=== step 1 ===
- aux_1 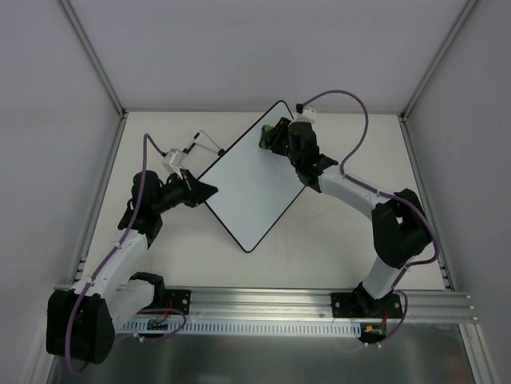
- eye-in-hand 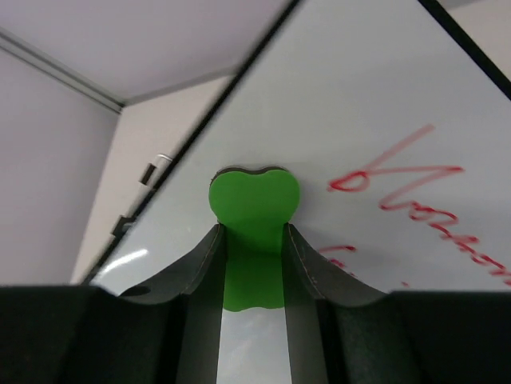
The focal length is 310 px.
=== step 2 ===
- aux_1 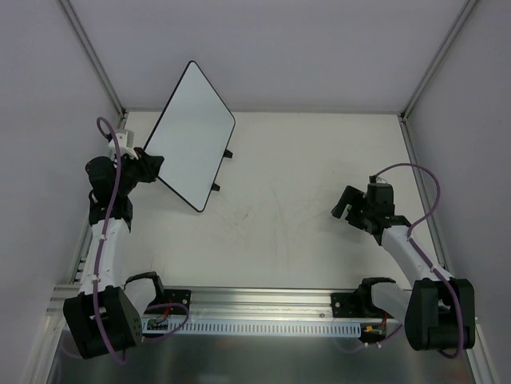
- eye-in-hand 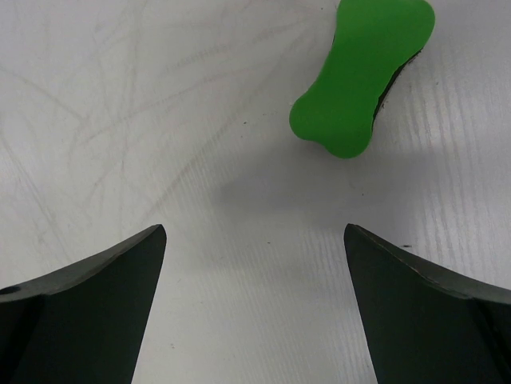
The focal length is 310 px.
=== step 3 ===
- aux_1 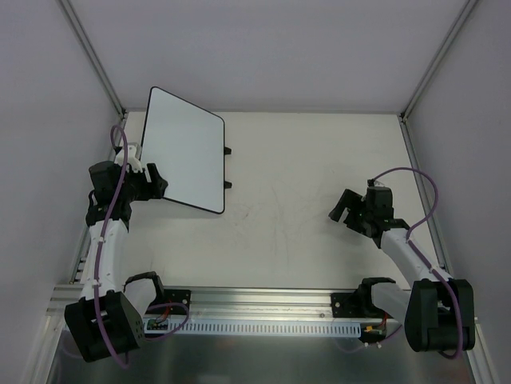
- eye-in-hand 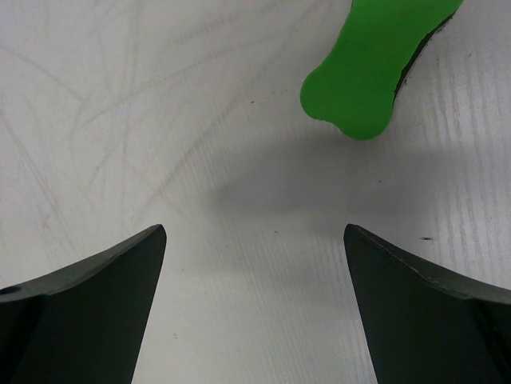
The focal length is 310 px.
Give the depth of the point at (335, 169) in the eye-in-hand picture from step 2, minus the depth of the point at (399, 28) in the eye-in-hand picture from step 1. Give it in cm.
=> 3.5 cm
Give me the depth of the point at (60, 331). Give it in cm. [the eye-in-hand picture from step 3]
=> 7.2 cm
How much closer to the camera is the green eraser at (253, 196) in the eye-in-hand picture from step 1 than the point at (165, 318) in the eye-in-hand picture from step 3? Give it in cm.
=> 9.2 cm
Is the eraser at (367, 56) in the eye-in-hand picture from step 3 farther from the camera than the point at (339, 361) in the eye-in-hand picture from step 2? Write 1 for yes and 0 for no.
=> 0
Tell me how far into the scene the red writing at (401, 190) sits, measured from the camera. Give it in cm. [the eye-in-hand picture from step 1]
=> 15.4 cm
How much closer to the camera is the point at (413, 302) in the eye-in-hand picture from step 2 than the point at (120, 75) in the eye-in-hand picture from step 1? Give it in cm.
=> 54.5 cm
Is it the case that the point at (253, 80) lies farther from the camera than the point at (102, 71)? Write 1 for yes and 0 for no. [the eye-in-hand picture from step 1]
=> 0
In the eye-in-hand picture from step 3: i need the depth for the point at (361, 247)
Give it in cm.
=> 12.8 cm
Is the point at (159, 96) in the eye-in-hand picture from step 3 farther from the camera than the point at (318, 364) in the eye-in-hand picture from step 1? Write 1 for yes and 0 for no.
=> 1
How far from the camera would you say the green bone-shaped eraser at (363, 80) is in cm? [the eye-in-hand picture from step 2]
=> 13.9 cm
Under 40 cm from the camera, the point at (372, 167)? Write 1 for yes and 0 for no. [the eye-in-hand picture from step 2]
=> 1
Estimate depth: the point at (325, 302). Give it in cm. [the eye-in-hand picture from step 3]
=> 18.0 cm
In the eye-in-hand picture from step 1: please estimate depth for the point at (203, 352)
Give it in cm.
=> 8.3 cm
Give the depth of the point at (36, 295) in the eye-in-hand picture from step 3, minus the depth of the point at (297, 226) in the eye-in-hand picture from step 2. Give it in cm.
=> -11.5 cm
